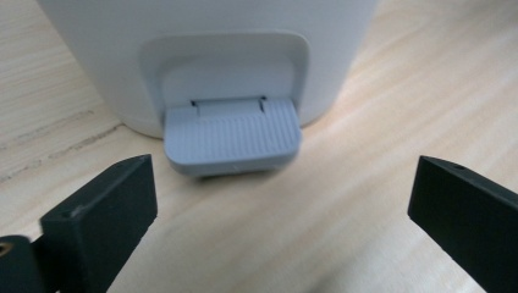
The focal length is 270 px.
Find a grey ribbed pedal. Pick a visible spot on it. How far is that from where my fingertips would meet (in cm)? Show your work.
Where the fingertips would meet: at (281, 164), depth ≈ 11.4 cm
Grey ribbed pedal: at (235, 136), depth ≈ 13.1 cm
Forward = object depth − fingertip depth = 13.1 − 11.4 = 1.7 cm
Right of the fingertips ≈ -2.1 cm
Down from the fingertips ≈ -1.3 cm
Total distance = √(forward² + right² + down²) = √(1.7² + (-2.1)² + (-1.3)²) = 3.0 cm
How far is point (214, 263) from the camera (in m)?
0.12
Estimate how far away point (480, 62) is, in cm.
22.2
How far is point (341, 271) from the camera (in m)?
0.12
